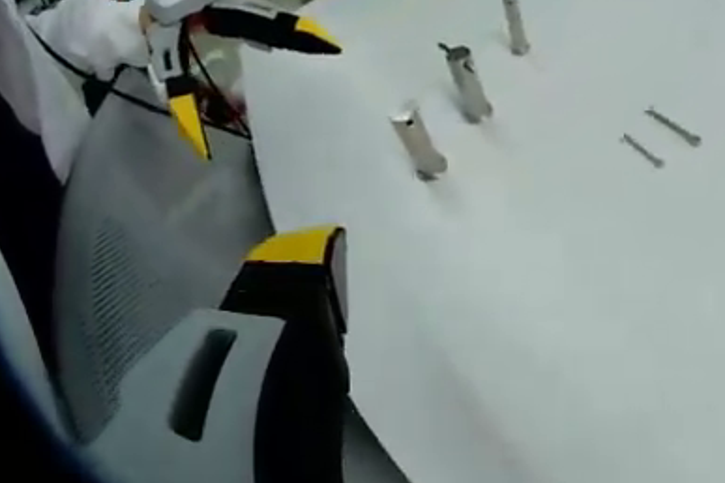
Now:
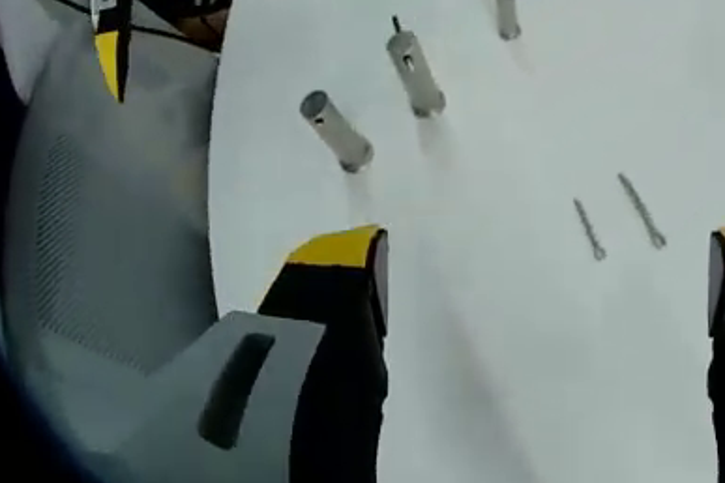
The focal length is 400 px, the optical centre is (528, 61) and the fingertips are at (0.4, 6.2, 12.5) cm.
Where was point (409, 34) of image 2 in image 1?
[462, 48]
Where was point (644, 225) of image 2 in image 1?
[680, 135]
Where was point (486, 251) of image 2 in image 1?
[571, 190]
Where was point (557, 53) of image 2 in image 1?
[564, 52]
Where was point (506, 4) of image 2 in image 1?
[516, 25]
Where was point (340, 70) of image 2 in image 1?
[392, 107]
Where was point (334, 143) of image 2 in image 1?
[414, 151]
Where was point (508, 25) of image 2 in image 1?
[519, 43]
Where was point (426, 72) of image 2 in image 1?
[476, 82]
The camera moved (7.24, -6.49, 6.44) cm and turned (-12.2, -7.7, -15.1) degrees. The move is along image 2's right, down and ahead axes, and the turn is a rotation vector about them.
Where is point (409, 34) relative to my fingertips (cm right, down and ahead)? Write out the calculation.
Match in image 1: (462, 48)
Lens distortion: small
With the camera's turn undone = (462, 48) rotated by (12.2, 7.7, 15.1) degrees = (532, -48)
Disparity in x = 532 - 409 = 123 px
Pixels from centre = 532 - 528 = 4 px
Depth = (focal length * move right - pixels from centre * move ahead) / disparity = (400 * 7.24 - 4 * 6.44) / 123 = (2896 - 25.76) / 123 = 2870.24 / 123 = 23.3 cm
Right of the camera ~ -7.2 cm
Down from the camera ~ -1.6 cm
Offset = (right, down, depth) - fingertips = (-7.2, -1.6, 23.3) - (0.4, 6.2, 12.5) = (-7.6, -7.8, 10.8) cm
Between the fingers? no
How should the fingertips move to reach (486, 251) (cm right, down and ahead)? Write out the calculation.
Match in image 1: (571, 190)
Lens distortion: too large to triangulate
Estimated depth ~ 20.5 cm
Right of the camera ~ -2.4 cm
Down from the camera ~ 10.6 cm
Offset = (right, down, depth) - fingertips = (-2.4, 10.6, 20.5) - (0.4, 6.2, 12.5) = (-2.8, 4.4, 8.0) cm
Between the fingers? no
